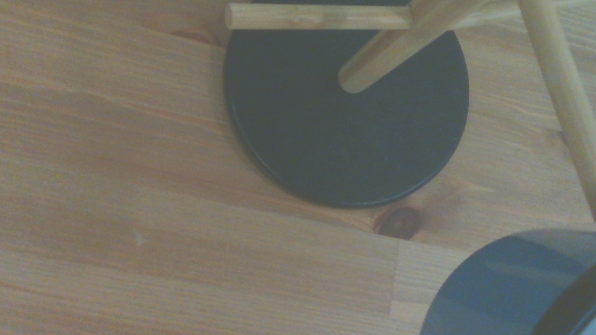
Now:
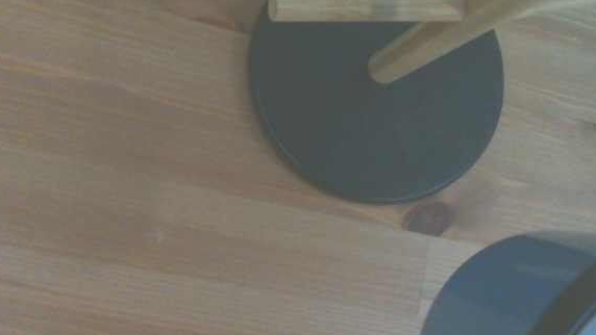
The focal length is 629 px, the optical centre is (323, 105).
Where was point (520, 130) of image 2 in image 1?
[487, 137]
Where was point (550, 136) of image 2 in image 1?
[516, 143]
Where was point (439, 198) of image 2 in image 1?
[408, 202]
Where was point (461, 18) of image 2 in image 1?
[408, 26]
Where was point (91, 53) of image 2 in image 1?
[73, 66]
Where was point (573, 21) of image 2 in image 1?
hidden
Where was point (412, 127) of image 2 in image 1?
[380, 134]
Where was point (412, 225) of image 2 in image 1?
[382, 229]
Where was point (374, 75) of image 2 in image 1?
[344, 85]
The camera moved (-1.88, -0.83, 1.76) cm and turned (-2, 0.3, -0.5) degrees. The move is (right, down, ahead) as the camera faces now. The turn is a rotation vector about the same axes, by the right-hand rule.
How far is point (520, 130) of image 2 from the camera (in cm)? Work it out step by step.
In image 1: (487, 137)
Lens distortion: small
With the camera's turn undone = (487, 137) rotated by (2, -0.3, 0.5) degrees = (483, 116)
Parallax in x = 483 - 520 = -37 px
Pixels from centre = 483 - 323 = 160 px
Depth = (focal length * move right - pixels from centre * move ahead) / parallax = (629 * (-1.88) - 160 * 1.76) / (-37) = (-1182.52 - 281.6) / (-37) = -1464.12 / (-37) = 39.6 cm
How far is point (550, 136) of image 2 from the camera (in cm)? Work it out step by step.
In image 1: (516, 143)
Lens distortion: small
With the camera's turn undone = (516, 143) rotated by (2, -0.3, 0.5) degrees = (512, 123)
Parallax in x = 512 - 550 = -38 px
Pixels from centre = 512 - 323 = 189 px
Depth = (focal length * move right - pixels from centre * move ahead) / parallax = (629 * (-1.88) - 189 * 1.76) / (-38) = (-1182.52 - 332.64) / (-38) = -1515.16 / (-38) = 39.9 cm
